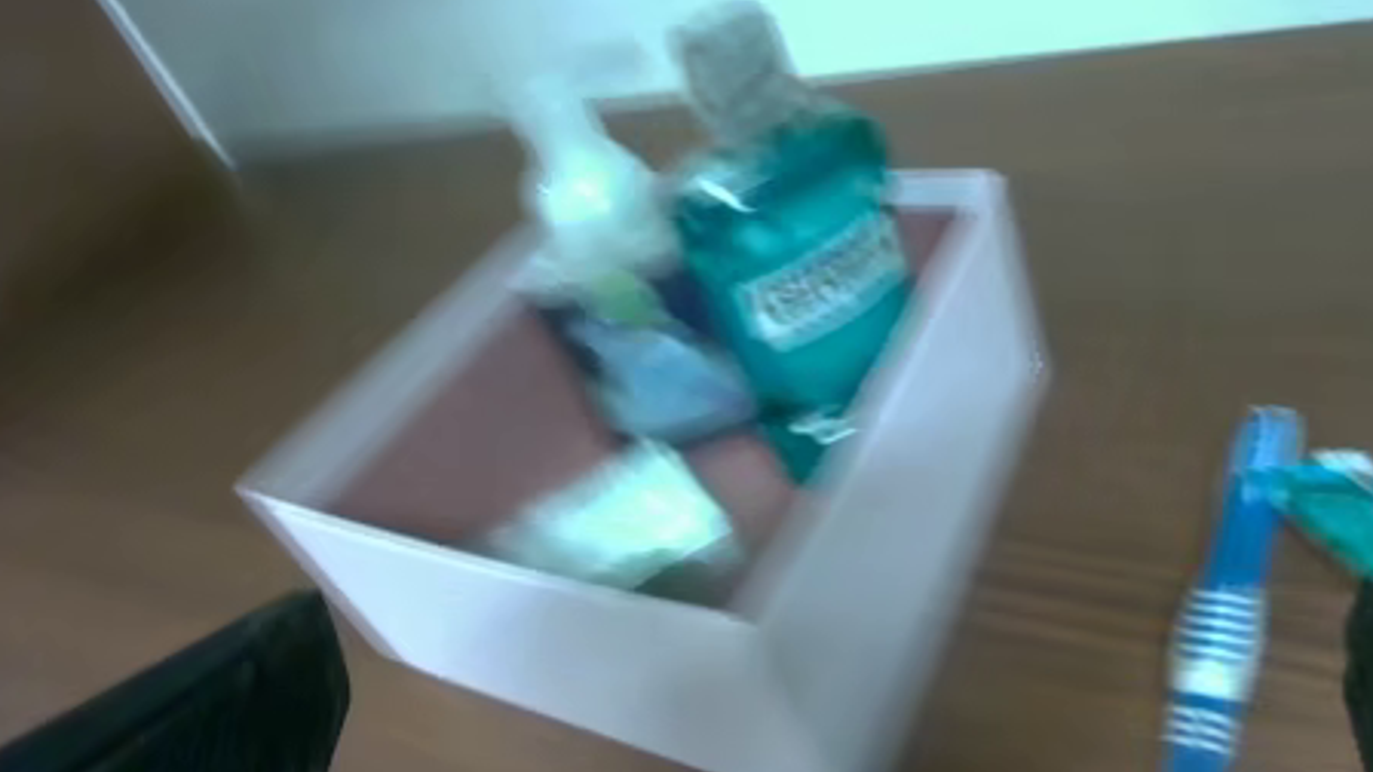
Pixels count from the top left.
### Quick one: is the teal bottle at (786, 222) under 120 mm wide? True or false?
true

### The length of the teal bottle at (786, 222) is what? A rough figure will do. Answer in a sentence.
I make the teal bottle at (786, 222) about 156 mm.

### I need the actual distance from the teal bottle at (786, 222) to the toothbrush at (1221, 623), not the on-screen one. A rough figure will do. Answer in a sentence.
I get 174 mm.

